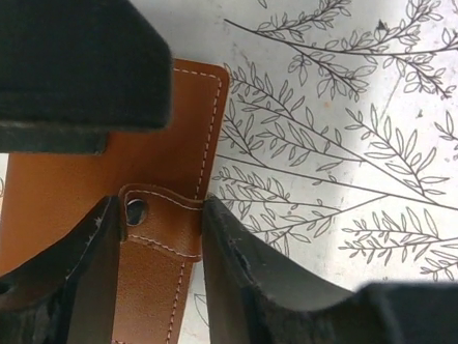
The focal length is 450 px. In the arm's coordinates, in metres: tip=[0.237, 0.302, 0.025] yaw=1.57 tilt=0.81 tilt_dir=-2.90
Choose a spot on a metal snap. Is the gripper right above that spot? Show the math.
Metal snap: pixel (136, 206)
Going straight down, the gripper lands at: (161, 207)
Gap right in the picture ≈ -0.009 m
Gap up in the picture ≈ 0.000 m
Picture right, in the arm's axes = (cos(yaw), sin(yaw)) = (cos(1.57), sin(1.57)) = (0.001, 1.000)
Picture up, in the arm's axes = (-sin(yaw), cos(yaw)) = (-1.000, 0.001)
Move = gap right · picture right + gap up · picture up = -0.009 · (0.001, 1.000) + 0.000 · (-1.000, 0.001) = (0.000, -0.009) m
Goal = tip + move = (0.237, 0.302) + (0.000, -0.009) = (0.237, 0.293) m
Distance to move = √(0.000² + (-0.009)²) = 0.009 m
Lined up (within 0.02 m)? 0.009 < 0.02, so yes
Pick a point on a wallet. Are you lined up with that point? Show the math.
Wallet: pixel (151, 168)
Going straight down, the gripper lands at: (161, 207)
Gap right in the picture ≈ -0.004 m
Gap up in the picture ≈ 0.012 m
Picture right, in the arm's axes = (cos(yaw), sin(yaw)) = (cos(1.57), sin(1.57)) = (0.001, 1.000)
Picture up, in the arm's axes = (-sin(yaw), cos(yaw)) = (-1.000, 0.001)
Move = gap right · picture right + gap up · picture up = -0.004 · (0.001, 1.000) + 0.012 · (-1.000, 0.001) = (-0.012, -0.004) m
Goal = tip + move = (0.237, 0.302) + (-0.012, -0.004) = (0.225, 0.298) m
Distance to move = √((-0.012)² + (-0.004)²) = 0.013 m
Lined up (within 0.02 m)? 0.013 < 0.02, so yes
